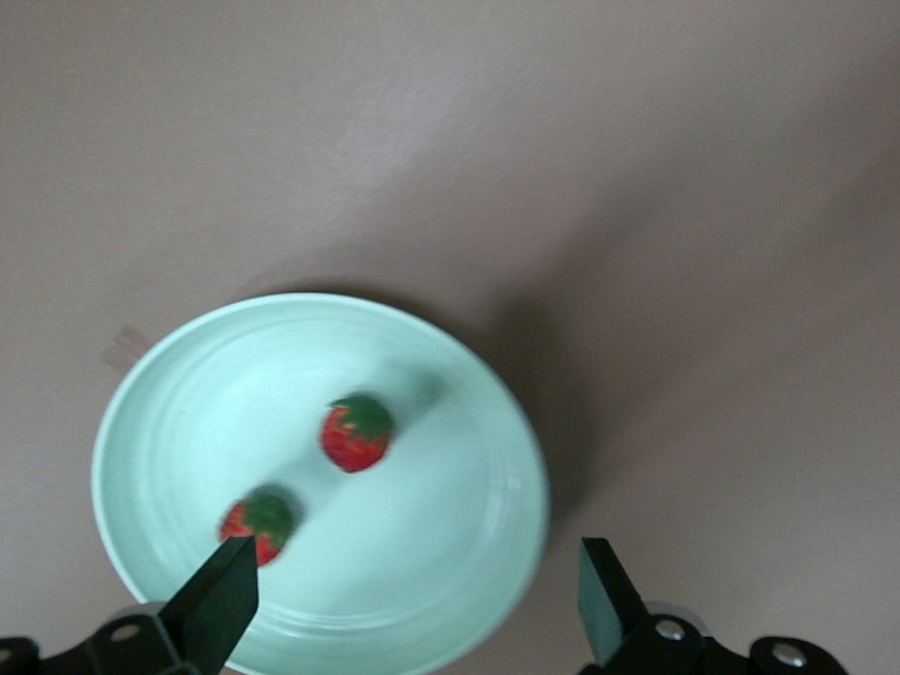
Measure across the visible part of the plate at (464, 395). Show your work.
True size ≈ 19.7 cm
Edge pixels: (92, 483), (546, 483)
Size in the image = 546 - 92 = 454 px
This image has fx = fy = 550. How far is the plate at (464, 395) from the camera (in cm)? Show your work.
Depth = focal length · true size / size in the image = 550 · 19.7 / 454 = 23.9 cm
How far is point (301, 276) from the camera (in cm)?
23.6
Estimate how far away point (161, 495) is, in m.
0.253
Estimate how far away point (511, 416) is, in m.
0.230
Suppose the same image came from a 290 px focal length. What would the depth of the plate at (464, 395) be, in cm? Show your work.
Depth = focal length · true size / size in the image = 290 · 19.7 / 454 = 12.6 cm
